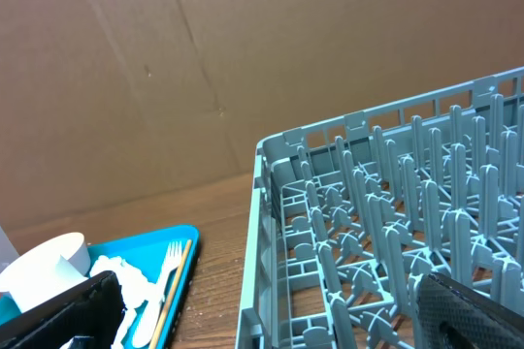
Q: how do i move the hand so it points straight at the fork at (147, 325), left/right and up/down
A: Left 134 millimetres, then down 218 millimetres
Q: Is the teal tray at (142, 248) less than 210 millimetres away from the gripper tips or not? True or false?
A: False
